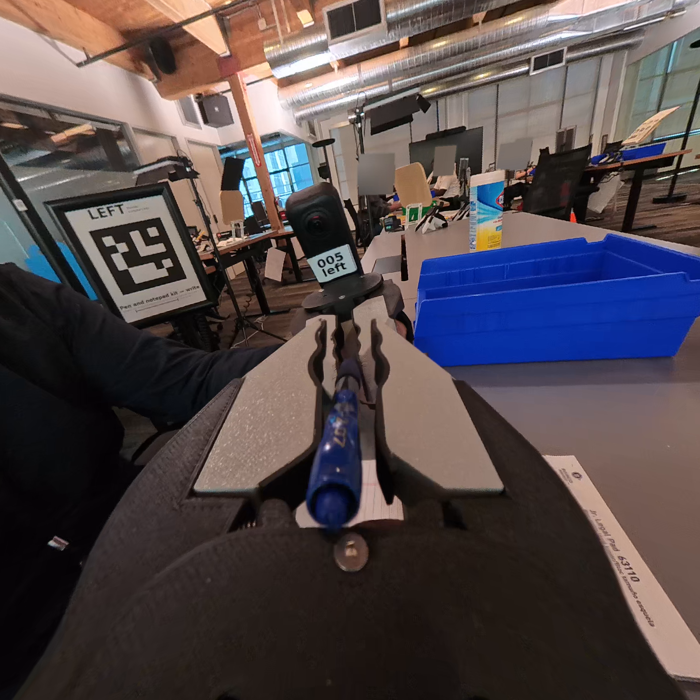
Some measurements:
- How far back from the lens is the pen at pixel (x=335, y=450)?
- 7.2 cm
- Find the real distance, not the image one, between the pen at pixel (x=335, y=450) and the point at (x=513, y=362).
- 37.0 cm
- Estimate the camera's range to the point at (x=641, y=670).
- 4.1 cm
